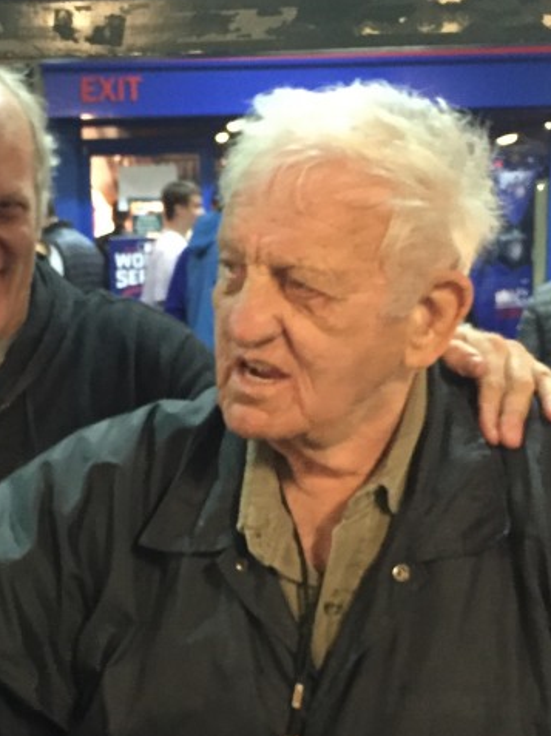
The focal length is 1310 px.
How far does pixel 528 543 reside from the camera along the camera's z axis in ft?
4.23

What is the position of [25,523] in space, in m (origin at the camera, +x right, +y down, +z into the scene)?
(-0.26, 0.16, 1.35)

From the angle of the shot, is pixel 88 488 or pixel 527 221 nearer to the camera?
pixel 88 488

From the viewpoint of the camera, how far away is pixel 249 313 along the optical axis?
4.23 feet

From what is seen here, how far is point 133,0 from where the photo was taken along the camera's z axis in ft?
3.81

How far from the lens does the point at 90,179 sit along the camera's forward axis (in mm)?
8937

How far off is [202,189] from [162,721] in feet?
26.1

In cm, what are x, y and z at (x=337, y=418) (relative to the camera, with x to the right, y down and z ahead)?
(6, 5, 132)

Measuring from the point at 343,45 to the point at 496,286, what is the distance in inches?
309

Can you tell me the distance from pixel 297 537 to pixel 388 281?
28cm

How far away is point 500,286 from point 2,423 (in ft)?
24.8

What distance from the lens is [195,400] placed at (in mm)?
1471

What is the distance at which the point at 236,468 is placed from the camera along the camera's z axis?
137 cm

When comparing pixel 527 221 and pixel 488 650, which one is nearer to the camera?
pixel 488 650

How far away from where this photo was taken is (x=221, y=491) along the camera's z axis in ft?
4.42

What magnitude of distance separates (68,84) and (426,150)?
751cm

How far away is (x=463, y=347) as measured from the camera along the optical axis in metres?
1.47

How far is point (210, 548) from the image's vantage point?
1307 millimetres

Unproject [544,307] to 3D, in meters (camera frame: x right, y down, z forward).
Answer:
(1.08, -0.24, 5.45)

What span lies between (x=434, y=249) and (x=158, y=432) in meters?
0.35
